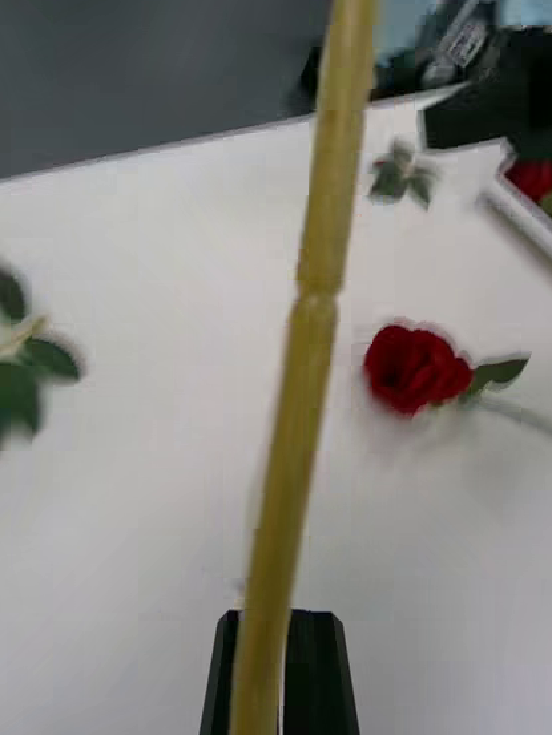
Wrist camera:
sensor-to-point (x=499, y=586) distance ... 420mm
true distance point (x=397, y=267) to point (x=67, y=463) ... 412mm
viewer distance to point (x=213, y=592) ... 331mm
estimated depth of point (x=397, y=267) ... 591mm
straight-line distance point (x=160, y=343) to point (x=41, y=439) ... 115mm
